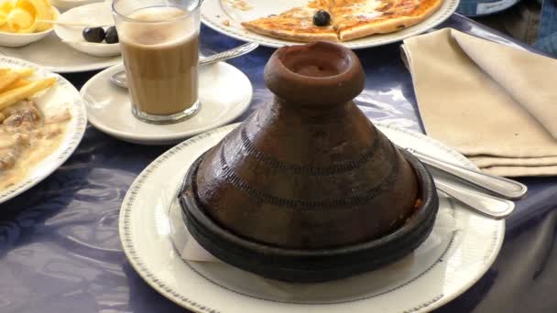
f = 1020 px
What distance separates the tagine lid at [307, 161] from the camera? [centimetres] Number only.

65.7

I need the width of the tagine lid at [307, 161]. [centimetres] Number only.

13.1

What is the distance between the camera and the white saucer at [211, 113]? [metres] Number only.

0.900

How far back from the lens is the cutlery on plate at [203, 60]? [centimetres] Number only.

95.6

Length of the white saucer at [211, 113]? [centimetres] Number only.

14.6

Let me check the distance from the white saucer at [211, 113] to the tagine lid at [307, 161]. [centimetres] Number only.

25.9

